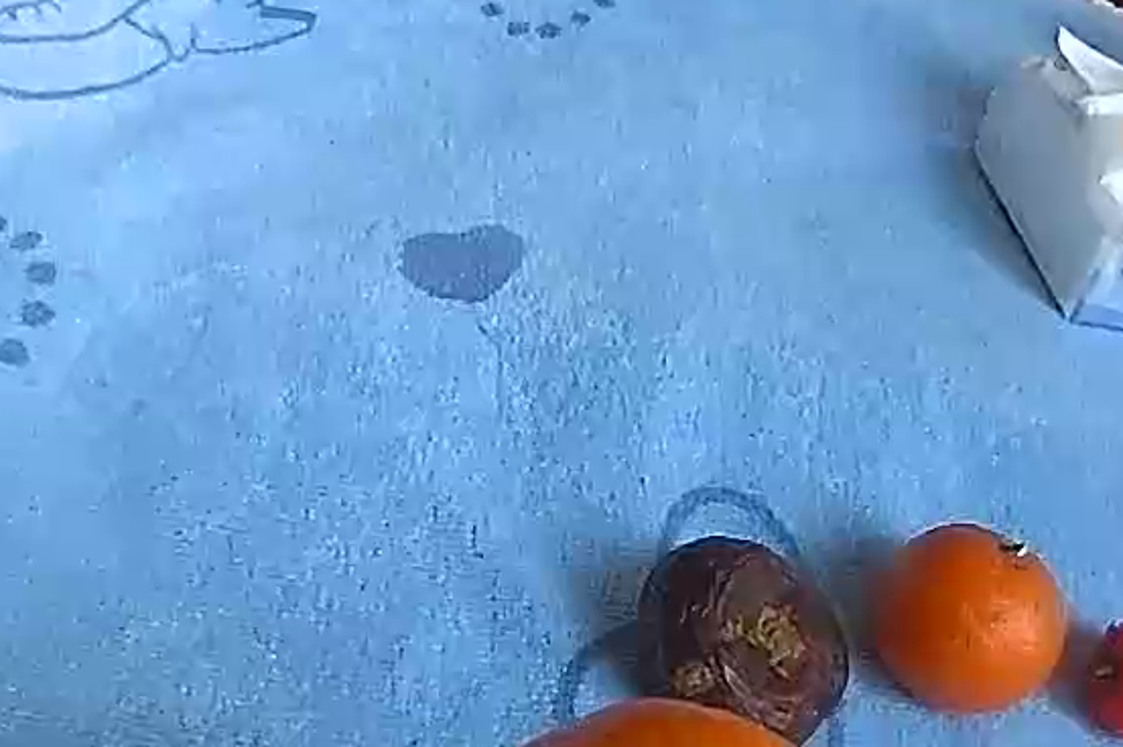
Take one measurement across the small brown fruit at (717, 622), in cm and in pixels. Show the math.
Actual span ≈ 4.2 cm
Edges: (641, 596), (848, 668)
Span in the image = √((848 - 641)² + (668 - 596)²) = 219 px
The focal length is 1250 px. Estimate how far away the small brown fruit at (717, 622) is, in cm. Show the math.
Distance = focal length × actual span / span in the image = 1250 × 4.2 / 219 = 24.0 cm
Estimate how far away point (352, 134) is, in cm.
33.2
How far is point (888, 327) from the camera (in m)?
0.327
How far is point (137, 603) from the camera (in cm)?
22.0
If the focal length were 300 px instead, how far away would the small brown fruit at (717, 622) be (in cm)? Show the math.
Distance = focal length × actual span / span in the image = 300 × 4.2 / 219 = 5.8 cm
